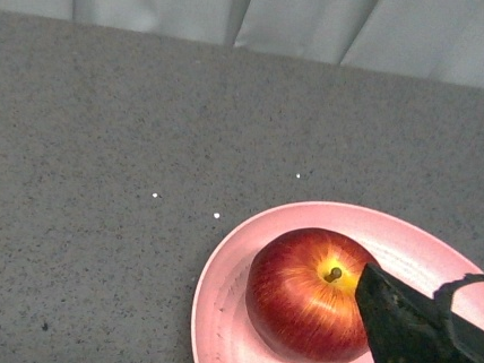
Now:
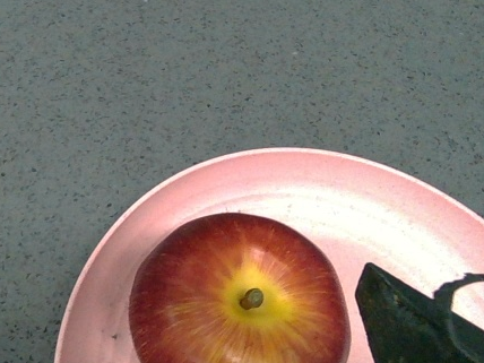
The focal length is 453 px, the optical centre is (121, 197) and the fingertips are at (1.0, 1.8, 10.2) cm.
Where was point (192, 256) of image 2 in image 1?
[299, 244]
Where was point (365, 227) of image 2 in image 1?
[395, 266]
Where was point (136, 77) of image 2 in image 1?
[232, 145]
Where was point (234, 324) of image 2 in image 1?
[325, 284]
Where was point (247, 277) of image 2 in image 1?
[331, 261]
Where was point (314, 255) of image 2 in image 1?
[371, 257]
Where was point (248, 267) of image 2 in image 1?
[332, 256]
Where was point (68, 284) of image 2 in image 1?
[185, 274]
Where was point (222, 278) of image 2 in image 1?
[316, 259]
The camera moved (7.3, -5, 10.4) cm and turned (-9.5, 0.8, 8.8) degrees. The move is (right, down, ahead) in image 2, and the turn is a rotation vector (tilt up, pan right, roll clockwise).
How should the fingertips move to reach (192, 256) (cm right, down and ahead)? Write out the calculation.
In image 1: (299, 244)
Lens distortion: small
Without the rotation = (299, 244) rotated by (9.5, -0.8, -8.8) degrees = (291, 142)
Parallax in y = 142 - 256 = -114 px
Pixels from centre = 142 - 197 = -55 px
Depth = (focal length * move down - pixels from centre * move ahead) / parallax = (453 * (-5) - (-55) * 10.4) / (-114) = (-2265 - (-572)) / (-114) = -1693 / (-114) = 14.9 cm
Right of the camera = (x - centre x) * depth / focal length = (192 - 121) * 14.9 / 453 = 2.3 cm
Down from the camera = (y - centre y) * depth / focal length = (256 - 197) * 14.9 / 453 = 1.9 cm
Offset = (right, down, depth) - fingertips = (2.3, 1.9, 14.9) - (1.0, 1.8, 10.2) = (1.3, 0.1, 4.7) cm
Between the fingers? no
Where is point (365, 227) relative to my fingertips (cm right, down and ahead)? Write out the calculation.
In image 1: (395, 266)
Lens distortion: small
Without the rotation = (395, 266) rotated by (9.5, -0.8, -8.8) degrees = (387, 149)
Parallax in y = 149 - 227 = -78 px
Pixels from centre = 149 - 197 = -48 px
Depth = (focal length * move down - pixels from centre * move ahead) / parallax = (453 * (-5) - (-48) * 10.4) / (-78) = (-2265 - (-499.2)) / (-78) = -1765.8 / (-78) = 22.6 cm
Right of the camera = (x - centre x) * depth / focal length = (365 - 121) * 22.6 / 453 = 12.2 cm
Down from the camera = (y - centre y) * depth / focal length = (227 - 197) * 22.6 / 453 = 1.5 cm
Offset = (right, down, depth) - fingertips = (12.2, 1.5, 22.6) - (1.0, 1.8, 10.2) = (11.2, -0.3, 12.4) cm
Between the fingers? no
